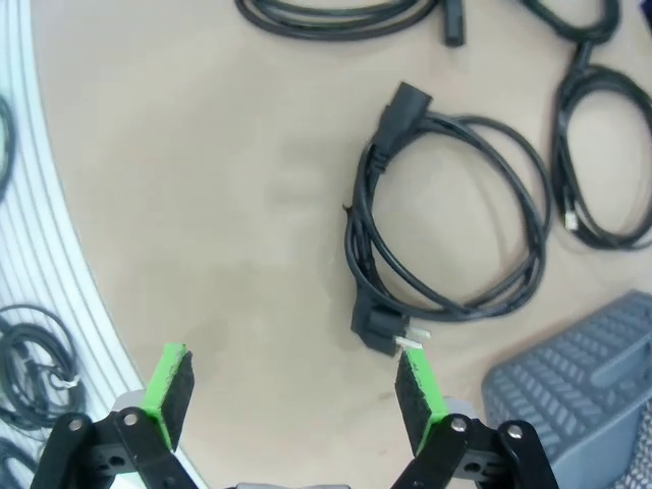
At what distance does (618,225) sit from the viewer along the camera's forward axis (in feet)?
0.855

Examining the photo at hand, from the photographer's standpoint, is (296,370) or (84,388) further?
(84,388)

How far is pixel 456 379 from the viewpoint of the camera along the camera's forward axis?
27.9 centimetres

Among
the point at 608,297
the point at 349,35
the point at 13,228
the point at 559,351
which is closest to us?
the point at 349,35

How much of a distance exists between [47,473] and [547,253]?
1.067ft

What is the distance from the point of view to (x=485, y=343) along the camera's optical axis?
0.274 metres

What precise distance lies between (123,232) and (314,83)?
0.181 m

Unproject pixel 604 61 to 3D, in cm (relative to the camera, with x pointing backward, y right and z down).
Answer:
(-23.5, 25.5, -17.6)

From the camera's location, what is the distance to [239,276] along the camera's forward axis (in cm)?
26.2

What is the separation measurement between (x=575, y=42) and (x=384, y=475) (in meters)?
0.426

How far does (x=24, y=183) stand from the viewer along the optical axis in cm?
38.6

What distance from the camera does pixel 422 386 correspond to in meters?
0.108

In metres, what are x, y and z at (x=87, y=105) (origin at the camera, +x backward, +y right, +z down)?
(-0.238, -0.193, -0.119)

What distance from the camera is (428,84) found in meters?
0.241

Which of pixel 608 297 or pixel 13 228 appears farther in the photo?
pixel 13 228

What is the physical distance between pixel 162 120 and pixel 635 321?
410mm

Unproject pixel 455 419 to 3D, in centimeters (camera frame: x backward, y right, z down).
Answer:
(-9.1, 3.6, 4.5)

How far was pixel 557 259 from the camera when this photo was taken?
0.867 feet

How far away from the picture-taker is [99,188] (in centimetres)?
24.9

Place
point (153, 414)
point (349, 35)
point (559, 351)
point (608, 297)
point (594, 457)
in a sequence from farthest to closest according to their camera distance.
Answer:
point (594, 457)
point (608, 297)
point (559, 351)
point (349, 35)
point (153, 414)

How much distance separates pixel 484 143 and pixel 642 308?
21.0cm

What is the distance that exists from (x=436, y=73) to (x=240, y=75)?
0.141 metres

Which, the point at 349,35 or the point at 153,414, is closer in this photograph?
the point at 153,414
